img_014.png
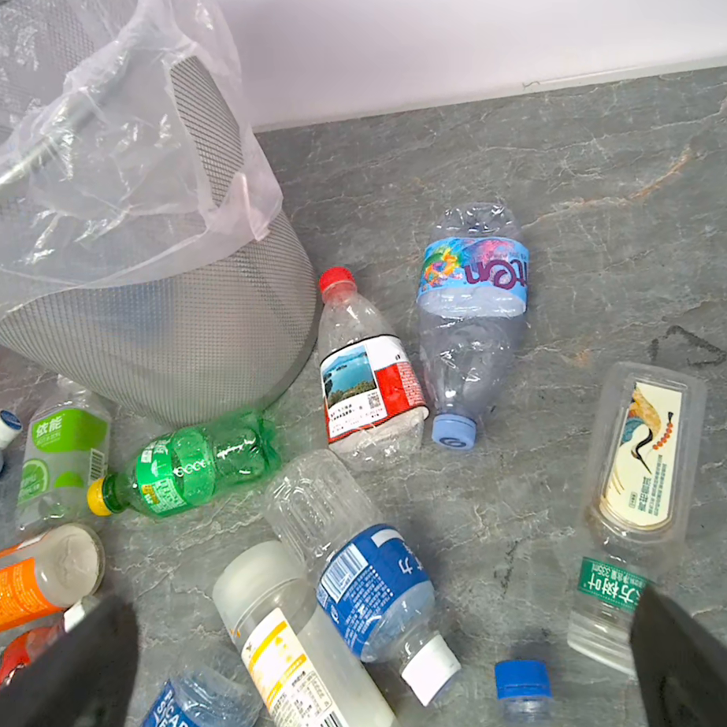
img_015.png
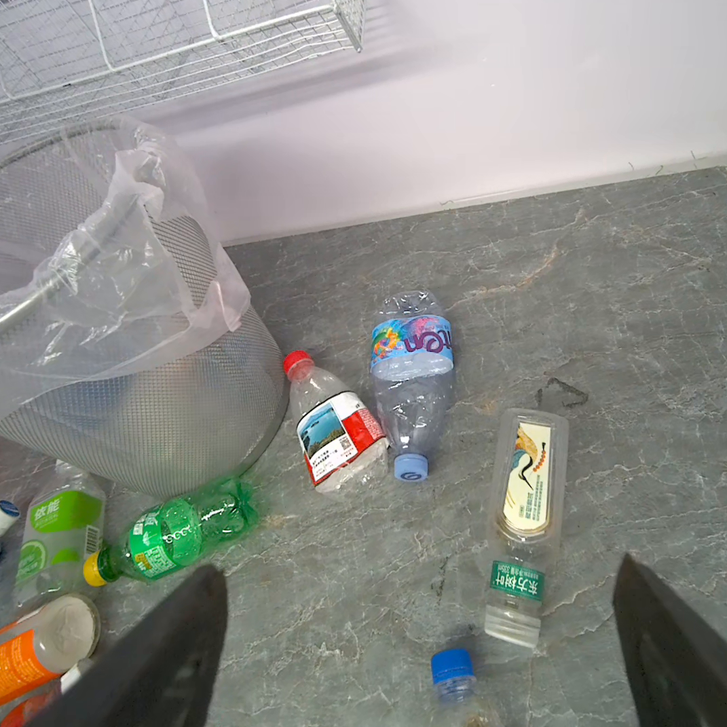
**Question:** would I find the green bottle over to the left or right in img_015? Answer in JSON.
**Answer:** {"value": "left"}

